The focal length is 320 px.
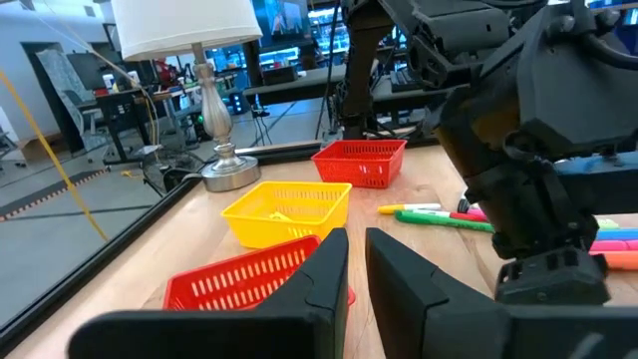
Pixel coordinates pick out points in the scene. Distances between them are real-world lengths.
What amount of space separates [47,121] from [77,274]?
557.2 cm

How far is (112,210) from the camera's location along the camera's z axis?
3.05 metres

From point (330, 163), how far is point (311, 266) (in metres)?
0.52

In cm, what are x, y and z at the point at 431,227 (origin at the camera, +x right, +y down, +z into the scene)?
(14.8, 6.1, 43.5)

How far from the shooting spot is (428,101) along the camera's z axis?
3.470 ft

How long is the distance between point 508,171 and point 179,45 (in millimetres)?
514

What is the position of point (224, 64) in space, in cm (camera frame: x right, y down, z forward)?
(-130.4, -159.7, 433.0)

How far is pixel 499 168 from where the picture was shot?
0.22 meters

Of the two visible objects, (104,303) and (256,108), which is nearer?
(104,303)

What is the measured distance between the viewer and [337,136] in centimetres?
83.5

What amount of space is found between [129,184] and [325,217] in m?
4.01

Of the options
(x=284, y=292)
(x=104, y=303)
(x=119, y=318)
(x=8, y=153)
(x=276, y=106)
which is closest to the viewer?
(x=119, y=318)

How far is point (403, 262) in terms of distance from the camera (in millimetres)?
78

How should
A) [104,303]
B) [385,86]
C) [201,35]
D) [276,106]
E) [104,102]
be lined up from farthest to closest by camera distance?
[104,102] > [276,106] > [385,86] > [201,35] > [104,303]

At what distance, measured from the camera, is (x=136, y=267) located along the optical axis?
45.7cm

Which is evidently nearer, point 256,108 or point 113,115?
point 256,108

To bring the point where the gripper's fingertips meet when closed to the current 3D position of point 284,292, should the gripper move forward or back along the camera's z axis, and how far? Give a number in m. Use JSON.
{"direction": "back", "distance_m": 0.045}

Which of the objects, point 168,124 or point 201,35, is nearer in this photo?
point 201,35

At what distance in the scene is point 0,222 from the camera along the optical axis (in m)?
3.21

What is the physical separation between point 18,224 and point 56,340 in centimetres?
384.9

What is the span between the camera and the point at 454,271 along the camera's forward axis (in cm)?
34.9

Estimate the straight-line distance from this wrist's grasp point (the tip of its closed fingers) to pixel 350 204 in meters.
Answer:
0.43

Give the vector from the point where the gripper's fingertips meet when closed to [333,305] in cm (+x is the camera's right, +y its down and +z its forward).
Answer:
(-0.8, 0.4, -5.0)

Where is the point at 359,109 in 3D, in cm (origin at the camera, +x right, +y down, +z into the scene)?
(8.3, -16.2, 70.8)

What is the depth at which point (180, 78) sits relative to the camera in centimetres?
435.6

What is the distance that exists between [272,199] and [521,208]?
0.37m

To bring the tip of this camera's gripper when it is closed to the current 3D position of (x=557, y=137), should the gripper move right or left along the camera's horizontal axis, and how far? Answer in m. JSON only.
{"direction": "right", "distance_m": 0.111}
